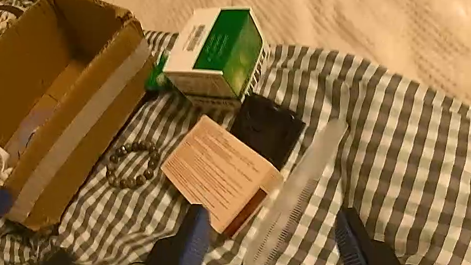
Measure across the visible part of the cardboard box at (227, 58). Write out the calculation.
Real size ≈ 10.1 cm
Edges: (179, 34), (260, 75)
Size in the image = √((260 − 179)² + (75 − 34)²) = 91 px
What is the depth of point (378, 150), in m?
0.240
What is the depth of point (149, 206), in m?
0.305
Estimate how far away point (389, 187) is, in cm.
22.0
